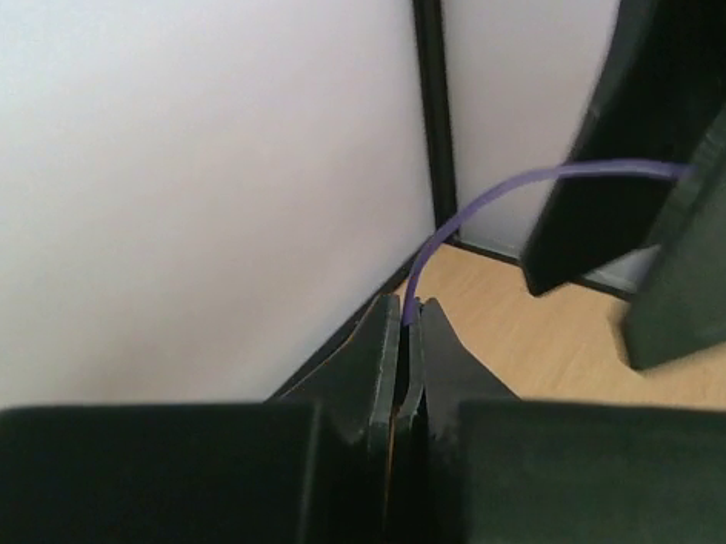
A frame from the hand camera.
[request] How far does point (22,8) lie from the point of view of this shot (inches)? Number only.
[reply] 15.7
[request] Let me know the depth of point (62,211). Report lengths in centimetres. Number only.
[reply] 46.1
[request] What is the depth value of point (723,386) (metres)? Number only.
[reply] 0.588
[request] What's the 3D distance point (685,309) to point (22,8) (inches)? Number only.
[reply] 17.6
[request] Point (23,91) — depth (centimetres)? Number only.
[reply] 41.6
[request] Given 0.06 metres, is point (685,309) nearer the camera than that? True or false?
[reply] false
